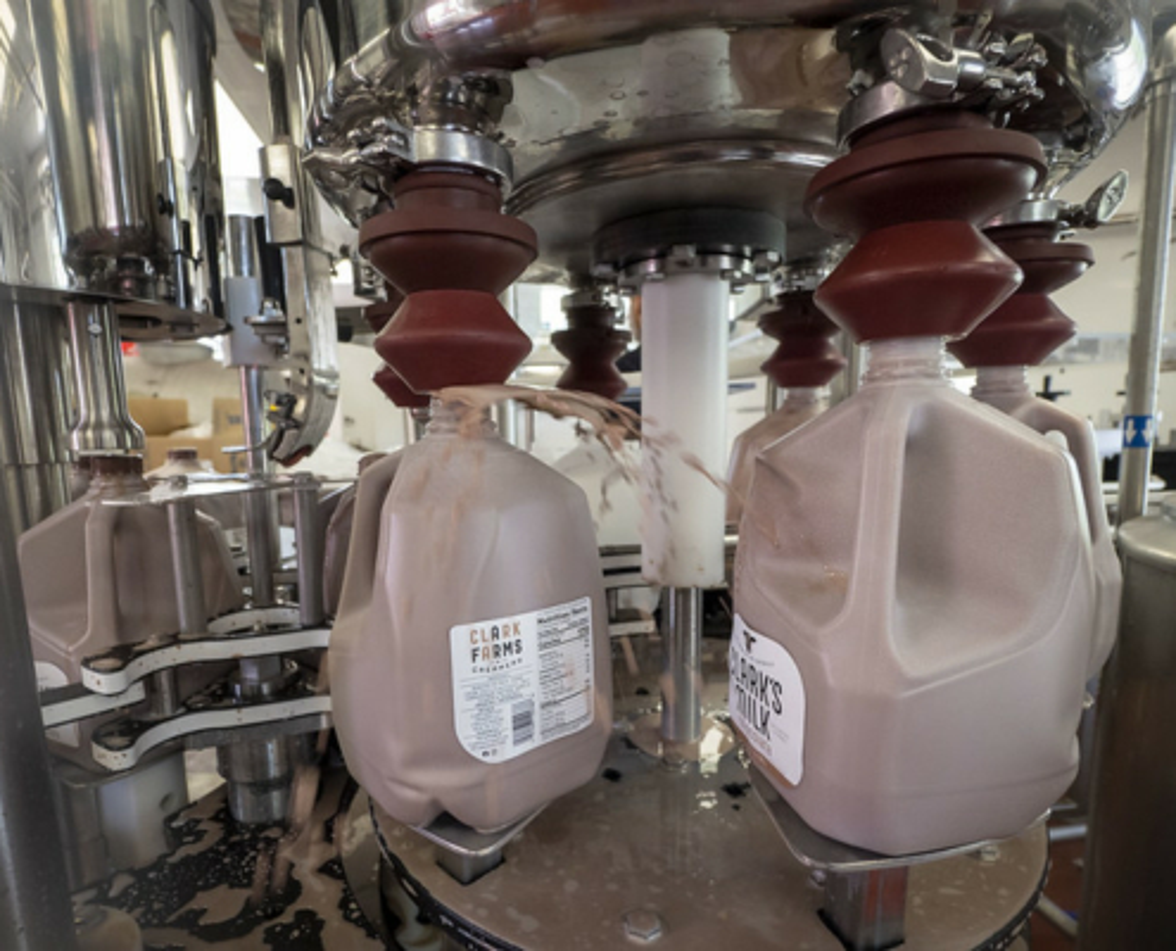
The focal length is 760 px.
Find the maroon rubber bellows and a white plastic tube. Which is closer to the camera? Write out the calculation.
Maroon rubber bellows: pixel (922, 224), depth ≈ 32.8 cm
White plastic tube: pixel (685, 429), depth ≈ 53.4 cm
Depths: 32.8 < 53.4
Closer to the camera: maroon rubber bellows
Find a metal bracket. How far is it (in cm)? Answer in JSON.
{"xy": [188, 652], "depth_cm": 53.3}
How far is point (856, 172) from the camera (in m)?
0.325
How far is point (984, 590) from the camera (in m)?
0.325
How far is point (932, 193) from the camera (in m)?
0.323
